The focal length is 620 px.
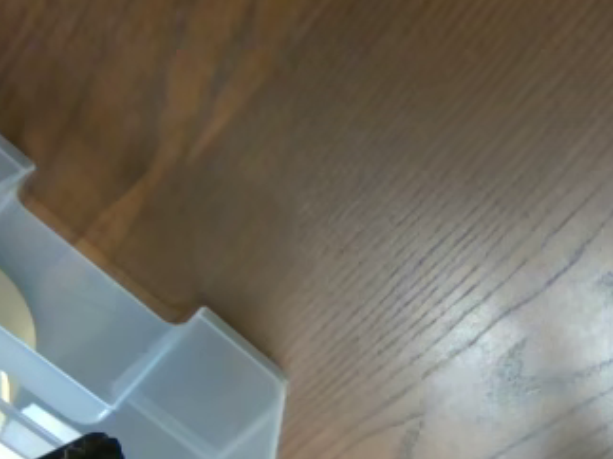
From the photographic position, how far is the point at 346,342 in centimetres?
32.6

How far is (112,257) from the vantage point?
1.090 ft

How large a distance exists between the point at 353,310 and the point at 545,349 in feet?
0.337

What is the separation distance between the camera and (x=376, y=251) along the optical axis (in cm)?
30.2

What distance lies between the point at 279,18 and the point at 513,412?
23.3 centimetres

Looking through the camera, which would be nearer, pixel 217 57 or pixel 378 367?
pixel 217 57

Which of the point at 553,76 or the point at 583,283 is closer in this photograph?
the point at 553,76

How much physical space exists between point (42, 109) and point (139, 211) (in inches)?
2.40

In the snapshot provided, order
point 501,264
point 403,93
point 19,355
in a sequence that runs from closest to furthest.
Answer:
point 19,355 → point 403,93 → point 501,264

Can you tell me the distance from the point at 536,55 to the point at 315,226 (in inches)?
5.02

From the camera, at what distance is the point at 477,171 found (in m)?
0.277

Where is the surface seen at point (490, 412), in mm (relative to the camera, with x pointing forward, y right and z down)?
(326, 102, 102)

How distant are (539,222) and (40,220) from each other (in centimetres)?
24.5

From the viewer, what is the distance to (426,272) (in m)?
0.301

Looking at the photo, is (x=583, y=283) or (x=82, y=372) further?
(x=82, y=372)

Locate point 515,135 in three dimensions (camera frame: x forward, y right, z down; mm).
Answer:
(268, 94, -42)

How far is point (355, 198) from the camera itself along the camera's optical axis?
29.4 cm

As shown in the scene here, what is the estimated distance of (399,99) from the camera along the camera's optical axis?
0.273 m

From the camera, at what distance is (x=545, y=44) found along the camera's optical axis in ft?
0.823

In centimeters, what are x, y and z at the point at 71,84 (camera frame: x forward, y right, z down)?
(30.1, -10.3, -6.4)

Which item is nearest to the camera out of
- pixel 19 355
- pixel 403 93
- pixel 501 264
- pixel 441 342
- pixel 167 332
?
pixel 19 355

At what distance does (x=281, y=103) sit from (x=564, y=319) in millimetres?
174

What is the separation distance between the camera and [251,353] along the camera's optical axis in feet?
1.110
